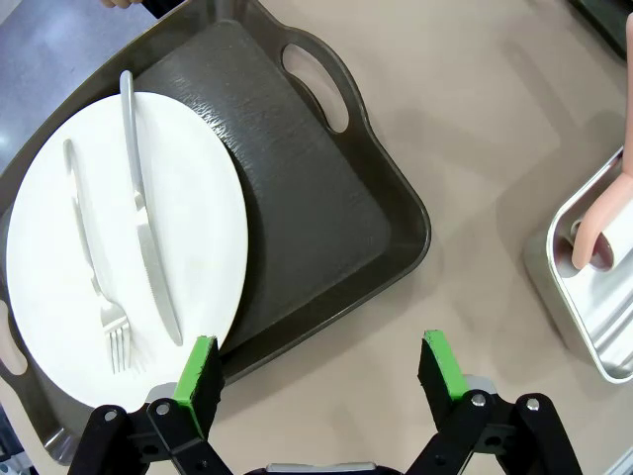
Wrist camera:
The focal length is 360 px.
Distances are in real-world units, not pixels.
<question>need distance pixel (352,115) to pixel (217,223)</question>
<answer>119 millimetres.</answer>
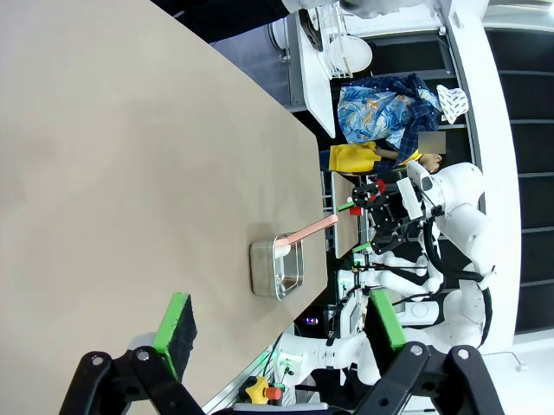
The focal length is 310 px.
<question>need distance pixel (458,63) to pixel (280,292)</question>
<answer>4980 millimetres.</answer>
